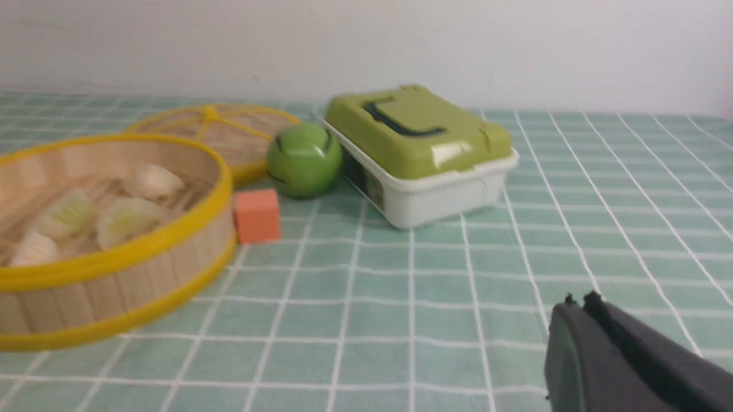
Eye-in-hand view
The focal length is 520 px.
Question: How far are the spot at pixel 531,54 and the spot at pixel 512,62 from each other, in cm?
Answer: about 2.6 cm

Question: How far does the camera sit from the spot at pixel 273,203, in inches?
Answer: about 17.8 in

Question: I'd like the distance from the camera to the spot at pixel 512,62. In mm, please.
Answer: about 726 mm

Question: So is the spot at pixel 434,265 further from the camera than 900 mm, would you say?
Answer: no

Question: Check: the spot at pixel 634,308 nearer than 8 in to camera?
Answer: no

